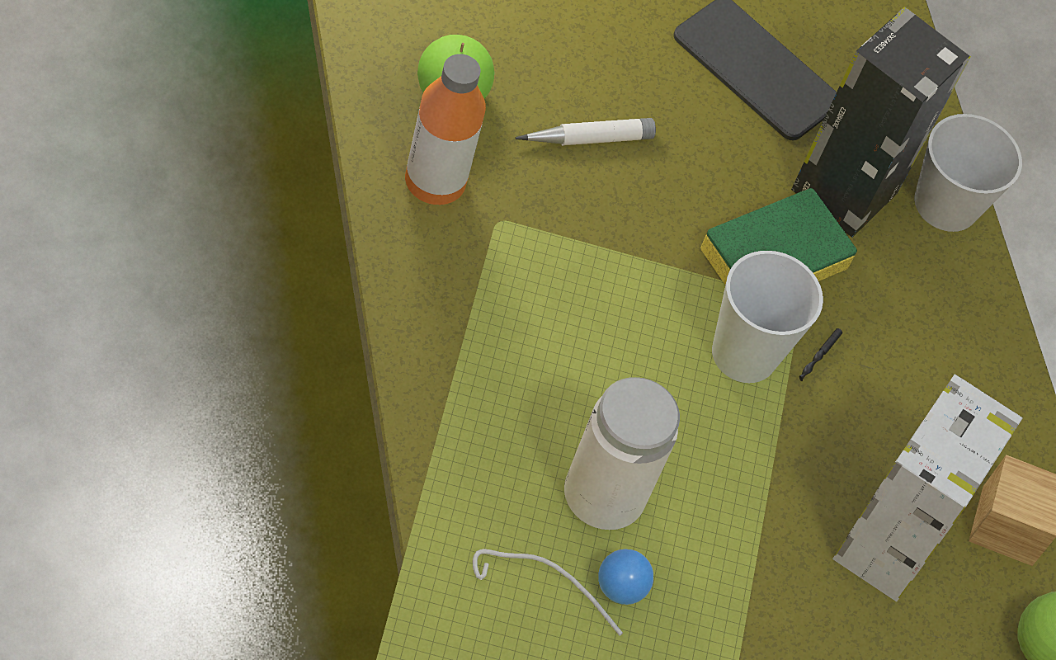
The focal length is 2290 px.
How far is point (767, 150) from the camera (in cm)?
204.6
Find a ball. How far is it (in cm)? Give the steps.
Location: (625, 577)
Edge pixels: (625, 549), (625, 604)
Size in pixels = 604 - 549 = 55 px
True size ≈ 4.2 cm
Distance = focal length · true size / size in pixels = 2290 · 4.2 / 55 = 174.9 cm
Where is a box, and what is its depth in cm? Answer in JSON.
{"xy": [880, 119], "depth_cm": 189.1}
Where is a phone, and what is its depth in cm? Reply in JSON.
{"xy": [756, 68], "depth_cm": 208.3}
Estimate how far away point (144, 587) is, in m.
2.429
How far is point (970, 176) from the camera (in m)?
2.049
